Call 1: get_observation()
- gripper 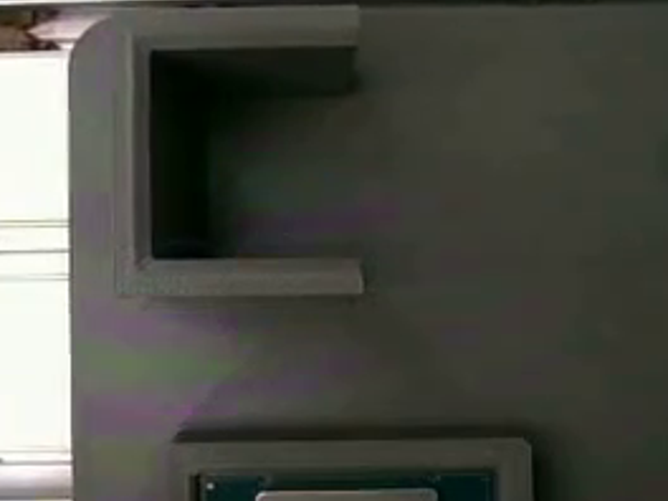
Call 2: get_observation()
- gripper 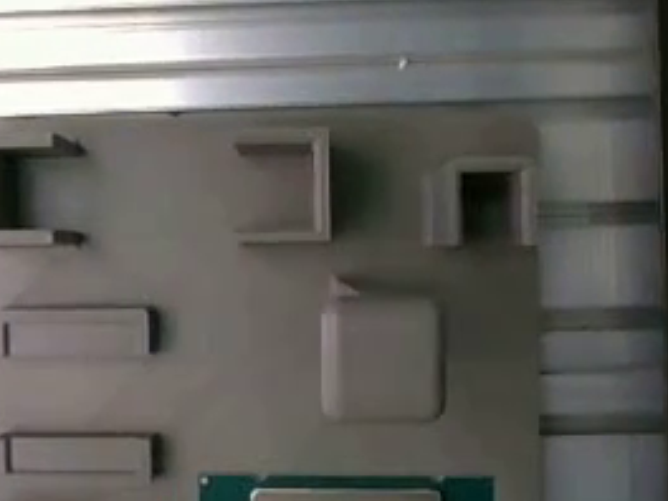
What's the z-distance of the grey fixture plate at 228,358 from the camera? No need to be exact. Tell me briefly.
I'd say 37 centimetres.
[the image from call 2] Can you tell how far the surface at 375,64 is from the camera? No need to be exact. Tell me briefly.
I'd say 38 centimetres.
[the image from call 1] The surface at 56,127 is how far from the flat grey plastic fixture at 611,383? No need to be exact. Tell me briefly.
Approximately 11 centimetres.
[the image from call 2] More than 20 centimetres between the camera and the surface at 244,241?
Yes.
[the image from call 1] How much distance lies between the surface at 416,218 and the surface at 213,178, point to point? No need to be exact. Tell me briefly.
3 centimetres or so.
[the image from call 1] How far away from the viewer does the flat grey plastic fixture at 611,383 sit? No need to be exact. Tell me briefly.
Around 17 centimetres.
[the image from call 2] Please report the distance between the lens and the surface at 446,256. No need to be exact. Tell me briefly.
The surface at 446,256 sits about 38 centimetres away.
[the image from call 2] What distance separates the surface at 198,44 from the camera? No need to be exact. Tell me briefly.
Roughly 38 centimetres.
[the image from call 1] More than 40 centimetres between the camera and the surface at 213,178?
No.
